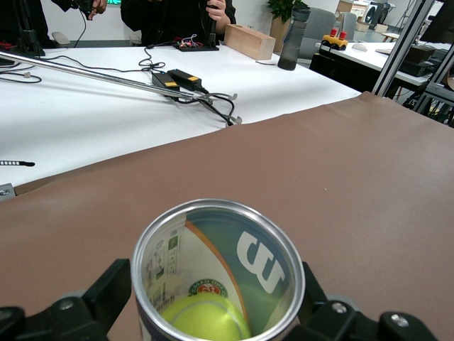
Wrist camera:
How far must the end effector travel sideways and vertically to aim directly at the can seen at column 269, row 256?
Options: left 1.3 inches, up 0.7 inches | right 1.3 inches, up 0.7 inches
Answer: right 1.3 inches, up 0.7 inches
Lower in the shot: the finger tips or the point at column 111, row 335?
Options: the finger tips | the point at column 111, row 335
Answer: the point at column 111, row 335
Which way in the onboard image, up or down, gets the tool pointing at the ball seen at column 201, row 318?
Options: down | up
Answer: down
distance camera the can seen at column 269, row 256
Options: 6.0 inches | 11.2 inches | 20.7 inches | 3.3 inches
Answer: 6.0 inches
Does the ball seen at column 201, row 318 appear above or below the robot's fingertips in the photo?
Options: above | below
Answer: below
